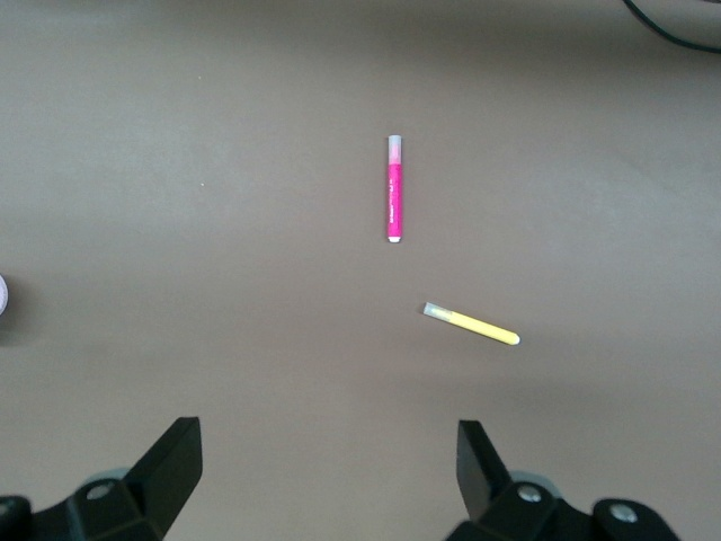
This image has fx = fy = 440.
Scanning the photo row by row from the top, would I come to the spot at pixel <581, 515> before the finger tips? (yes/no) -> No.
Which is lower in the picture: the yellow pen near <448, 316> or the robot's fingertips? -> The robot's fingertips.
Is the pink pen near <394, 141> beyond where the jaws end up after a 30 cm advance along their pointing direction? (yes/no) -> Yes.
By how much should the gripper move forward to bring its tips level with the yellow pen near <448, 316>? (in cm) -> 39.8 cm.
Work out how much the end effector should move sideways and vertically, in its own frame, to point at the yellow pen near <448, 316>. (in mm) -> 125 mm right, 43 mm down.
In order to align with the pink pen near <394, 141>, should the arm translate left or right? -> Right.
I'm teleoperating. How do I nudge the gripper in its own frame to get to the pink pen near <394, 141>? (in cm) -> 5.4 cm right, 17.8 cm up, 40.4 cm forward.
